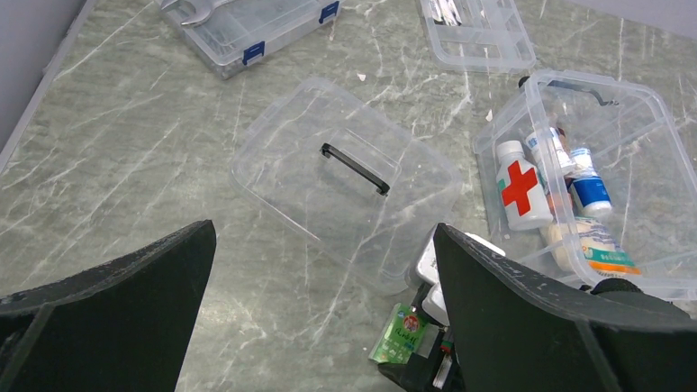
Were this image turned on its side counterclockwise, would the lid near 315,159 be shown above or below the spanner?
Above
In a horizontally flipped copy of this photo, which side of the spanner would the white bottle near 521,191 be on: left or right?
Left
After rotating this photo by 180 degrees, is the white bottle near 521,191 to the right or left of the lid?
Left
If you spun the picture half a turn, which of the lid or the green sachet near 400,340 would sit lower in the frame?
The lid
